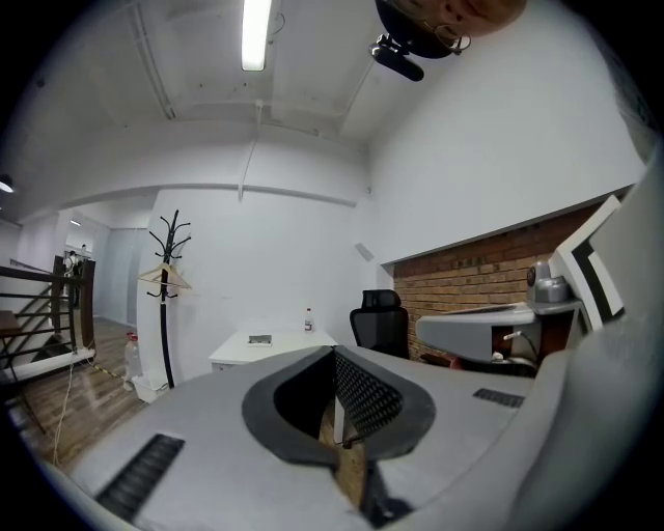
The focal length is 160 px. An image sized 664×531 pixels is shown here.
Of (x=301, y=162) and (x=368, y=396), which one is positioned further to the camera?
(x=301, y=162)

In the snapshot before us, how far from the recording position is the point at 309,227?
1.603 m

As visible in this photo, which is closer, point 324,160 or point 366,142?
point 324,160

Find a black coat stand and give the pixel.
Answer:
[164, 313]

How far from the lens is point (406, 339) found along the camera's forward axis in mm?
1171

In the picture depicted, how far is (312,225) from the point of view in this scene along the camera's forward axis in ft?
5.305

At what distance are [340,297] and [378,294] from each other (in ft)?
1.485

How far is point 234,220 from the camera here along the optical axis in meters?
1.401

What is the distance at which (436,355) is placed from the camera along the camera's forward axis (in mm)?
945

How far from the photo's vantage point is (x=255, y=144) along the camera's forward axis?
152.7cm

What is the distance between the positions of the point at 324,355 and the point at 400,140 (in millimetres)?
1887

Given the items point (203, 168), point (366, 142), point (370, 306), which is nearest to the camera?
point (370, 306)

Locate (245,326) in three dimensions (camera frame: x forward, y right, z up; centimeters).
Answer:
(126.9, -79.8, -56.5)

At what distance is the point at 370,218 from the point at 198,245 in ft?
5.924

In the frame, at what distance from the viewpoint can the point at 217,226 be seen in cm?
134.2

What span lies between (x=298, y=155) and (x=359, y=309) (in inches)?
73.02

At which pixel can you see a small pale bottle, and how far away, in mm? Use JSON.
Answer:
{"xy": [308, 319], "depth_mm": 1336}

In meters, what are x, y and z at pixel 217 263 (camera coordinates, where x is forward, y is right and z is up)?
(1.291, -1.095, 0.005)

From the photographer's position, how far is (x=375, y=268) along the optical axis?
5.111ft
